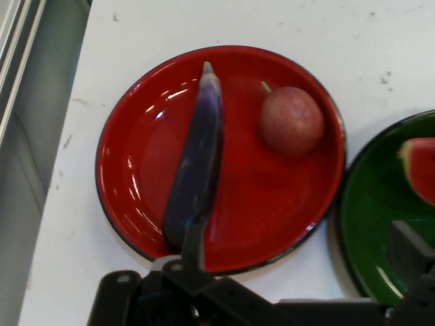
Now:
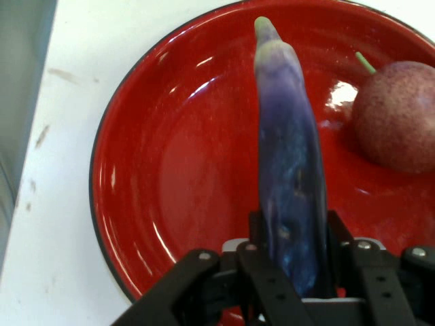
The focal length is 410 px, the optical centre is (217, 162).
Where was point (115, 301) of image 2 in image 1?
[110, 243]
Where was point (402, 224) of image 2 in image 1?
[292, 190]
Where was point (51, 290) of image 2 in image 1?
[71, 237]
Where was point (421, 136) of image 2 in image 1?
[289, 131]
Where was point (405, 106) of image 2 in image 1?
[279, 113]
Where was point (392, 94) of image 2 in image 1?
[272, 106]
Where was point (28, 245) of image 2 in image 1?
[57, 210]
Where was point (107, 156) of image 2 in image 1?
[105, 151]
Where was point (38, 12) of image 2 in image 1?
[70, 58]
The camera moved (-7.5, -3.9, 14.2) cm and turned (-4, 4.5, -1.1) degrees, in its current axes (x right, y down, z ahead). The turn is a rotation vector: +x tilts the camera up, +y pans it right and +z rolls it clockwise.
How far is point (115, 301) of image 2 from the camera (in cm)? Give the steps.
In image 1: (110, 243)
Lens distortion: small
Corrected for the turn = (110, 243) rotated by (4, -4.5, 1.1) degrees = (75, 213)
Shift in y = 213 - 301 = -88 px
Pixels from centre = 213 - 162 = 51 px
Depth = (focal length × move down - pixels from centre × move ahead) / shift = (410 × (-3.9) - 51 × 14.2) / (-88) = (-1599 - 724.2) / (-88) = -2323.2 / (-88) = 26.4 cm
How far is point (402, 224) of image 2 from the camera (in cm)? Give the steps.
In image 1: (292, 190)
Lens distortion: small
Corrected for the turn = (292, 190) rotated by (4, -4.5, 1.1) degrees = (259, 162)
Shift in x = 259 - 402 = -143 px
Pixels from centre = 259 - 217 = 42 px
Depth = (focal length × move right - pixels from centre × move ahead) / shift = (410 × (-7.5) - 42 × 14.2) / (-143) = (-3075 - 596.4) / (-143) = -3671.4 / (-143) = 25.7 cm
